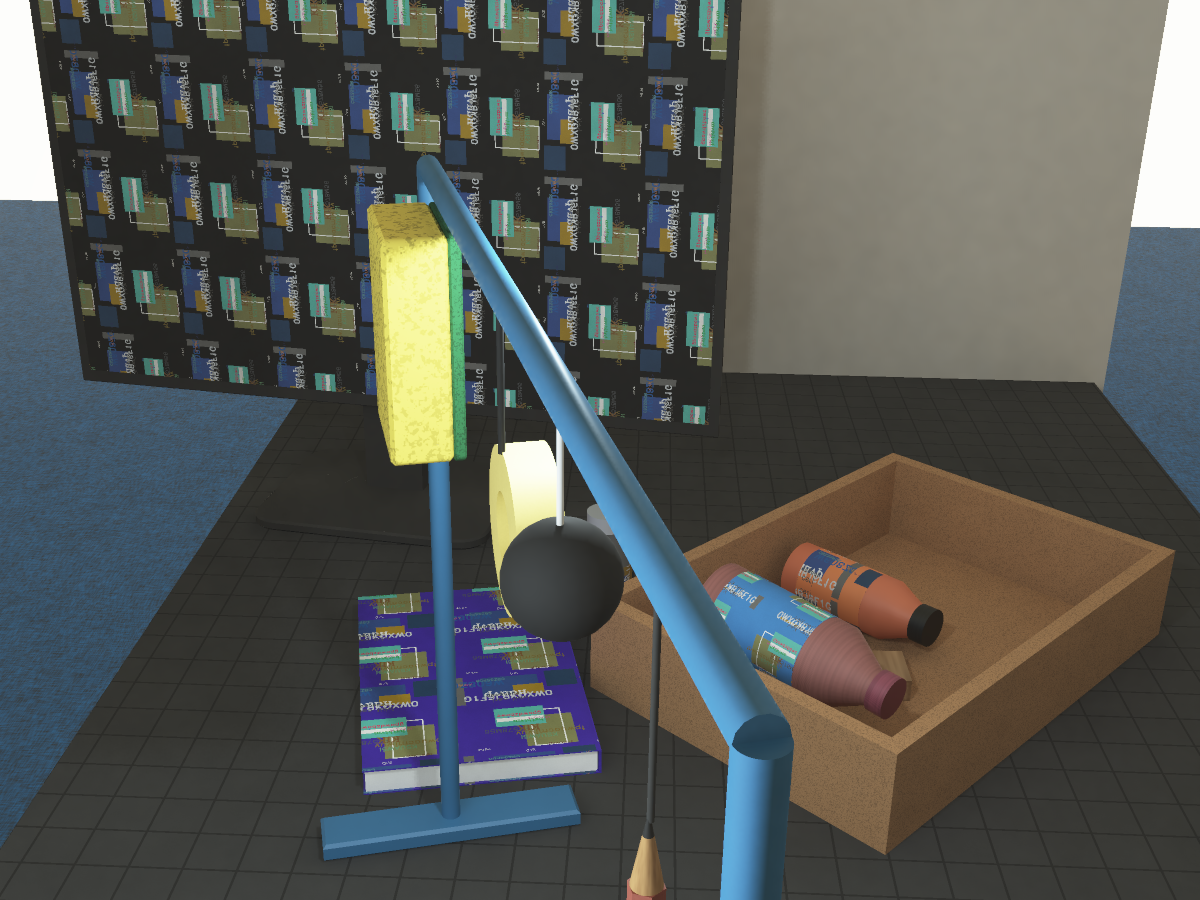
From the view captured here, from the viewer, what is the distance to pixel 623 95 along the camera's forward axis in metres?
1.116

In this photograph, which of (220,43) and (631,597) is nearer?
(631,597)

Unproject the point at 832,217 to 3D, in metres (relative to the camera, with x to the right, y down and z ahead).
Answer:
(0.263, -0.263, 1.566)

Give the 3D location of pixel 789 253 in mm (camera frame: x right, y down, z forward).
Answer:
(217, -225, 1585)

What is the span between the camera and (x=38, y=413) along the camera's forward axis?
11.572ft

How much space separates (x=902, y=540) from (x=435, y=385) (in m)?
0.708

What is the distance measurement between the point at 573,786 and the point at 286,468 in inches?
22.90

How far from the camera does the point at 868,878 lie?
0.838 m

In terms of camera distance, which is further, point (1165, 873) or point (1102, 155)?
point (1102, 155)

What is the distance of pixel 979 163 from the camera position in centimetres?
153.5

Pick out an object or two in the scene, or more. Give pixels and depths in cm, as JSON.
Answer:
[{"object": "monitor", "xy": [333, 120], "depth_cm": 117.3}]

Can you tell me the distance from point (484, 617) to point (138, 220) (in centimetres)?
49.7

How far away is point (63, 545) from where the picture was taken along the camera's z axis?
9.417 feet

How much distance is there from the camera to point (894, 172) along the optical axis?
1.543m

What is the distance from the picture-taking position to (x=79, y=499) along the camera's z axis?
3071 millimetres

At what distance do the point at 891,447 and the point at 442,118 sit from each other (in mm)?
590

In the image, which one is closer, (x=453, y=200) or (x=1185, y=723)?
(x=453, y=200)

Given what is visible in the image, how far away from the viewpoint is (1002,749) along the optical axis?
3.096 feet
